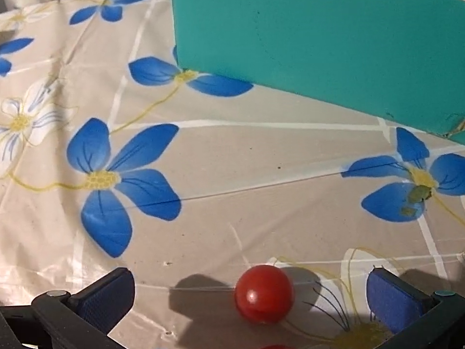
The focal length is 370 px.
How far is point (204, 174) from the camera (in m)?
0.22
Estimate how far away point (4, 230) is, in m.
0.18
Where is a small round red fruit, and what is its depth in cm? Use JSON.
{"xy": [262, 291], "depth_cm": 15.3}
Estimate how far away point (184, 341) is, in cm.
15.7
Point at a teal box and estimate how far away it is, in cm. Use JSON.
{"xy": [368, 19], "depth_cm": 20.7}
